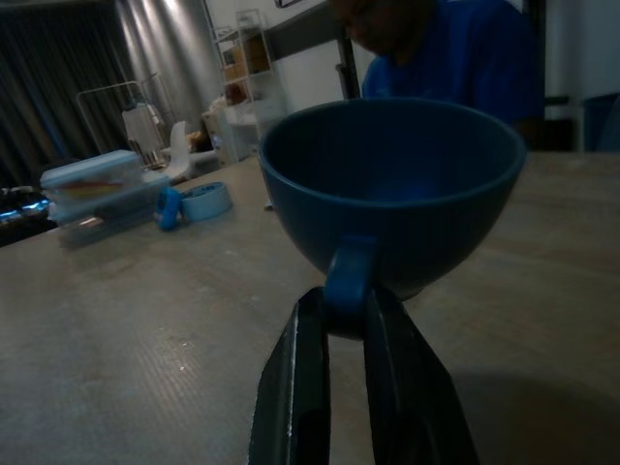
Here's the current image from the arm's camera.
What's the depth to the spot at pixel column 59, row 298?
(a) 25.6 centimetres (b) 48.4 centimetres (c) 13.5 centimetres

(b) 48.4 centimetres

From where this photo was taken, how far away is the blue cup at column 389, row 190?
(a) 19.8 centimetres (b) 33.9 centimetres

(a) 19.8 centimetres

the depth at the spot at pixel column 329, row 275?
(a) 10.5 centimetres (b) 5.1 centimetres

(a) 10.5 centimetres

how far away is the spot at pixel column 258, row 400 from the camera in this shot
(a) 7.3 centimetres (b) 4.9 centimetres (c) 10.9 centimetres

(a) 7.3 centimetres

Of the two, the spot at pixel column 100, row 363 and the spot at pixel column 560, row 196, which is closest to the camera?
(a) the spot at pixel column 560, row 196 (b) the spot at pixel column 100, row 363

(b) the spot at pixel column 100, row 363

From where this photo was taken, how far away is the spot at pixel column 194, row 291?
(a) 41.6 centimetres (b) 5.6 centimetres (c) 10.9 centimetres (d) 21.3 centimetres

(a) 41.6 centimetres

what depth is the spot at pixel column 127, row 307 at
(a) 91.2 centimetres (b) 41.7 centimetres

(b) 41.7 centimetres

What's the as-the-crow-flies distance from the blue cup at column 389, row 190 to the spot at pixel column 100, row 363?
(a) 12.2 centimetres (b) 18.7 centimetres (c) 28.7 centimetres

(c) 28.7 centimetres

